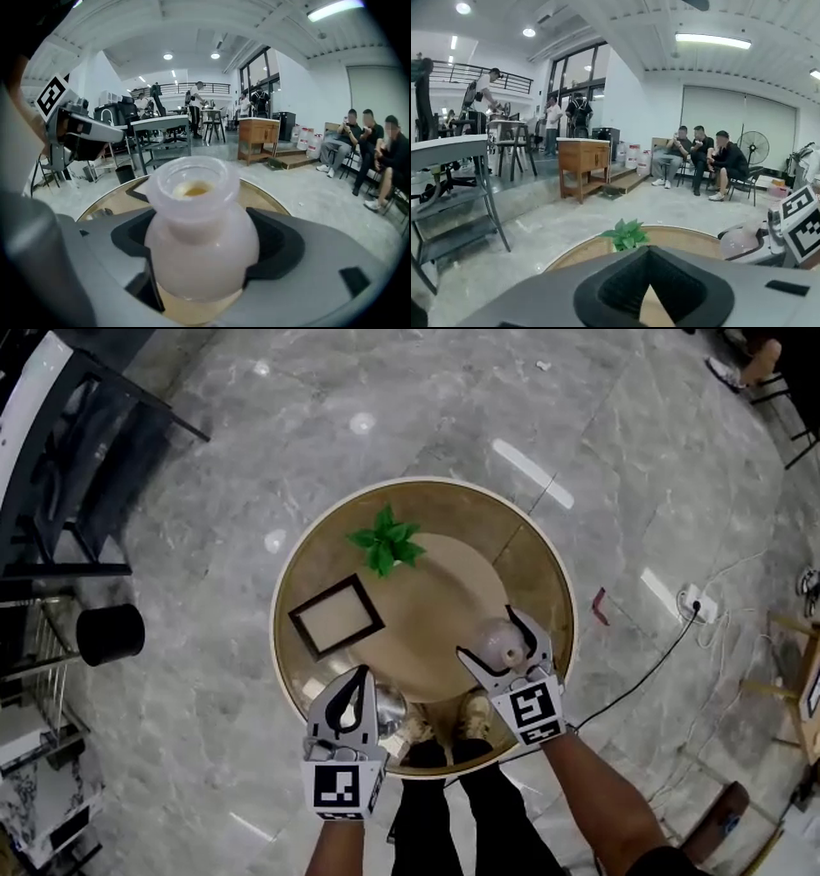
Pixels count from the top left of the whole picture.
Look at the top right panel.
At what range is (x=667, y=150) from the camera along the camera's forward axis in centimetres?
260.1

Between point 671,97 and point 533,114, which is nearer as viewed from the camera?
point 671,97

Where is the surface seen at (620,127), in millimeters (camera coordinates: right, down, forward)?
(121, -1030, 3826)

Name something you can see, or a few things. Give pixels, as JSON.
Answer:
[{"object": "container", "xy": [742, 242]}]

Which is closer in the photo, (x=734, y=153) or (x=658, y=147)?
(x=734, y=153)

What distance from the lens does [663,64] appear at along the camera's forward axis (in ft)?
8.857

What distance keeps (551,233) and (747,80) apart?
4675 mm

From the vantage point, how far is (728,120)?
8.224 ft

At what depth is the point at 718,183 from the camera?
1951mm

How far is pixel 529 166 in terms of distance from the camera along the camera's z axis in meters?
2.239

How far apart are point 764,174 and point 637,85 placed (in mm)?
4304

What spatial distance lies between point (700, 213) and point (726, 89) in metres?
3.265

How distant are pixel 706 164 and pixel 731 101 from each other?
2.155 metres

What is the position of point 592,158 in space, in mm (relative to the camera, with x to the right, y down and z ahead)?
(-281, -59, 1627)

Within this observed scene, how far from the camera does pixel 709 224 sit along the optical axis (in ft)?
3.398

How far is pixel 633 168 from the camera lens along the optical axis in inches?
114.31

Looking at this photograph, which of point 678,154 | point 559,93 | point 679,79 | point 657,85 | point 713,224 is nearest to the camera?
point 713,224

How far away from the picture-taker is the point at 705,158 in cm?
192.2
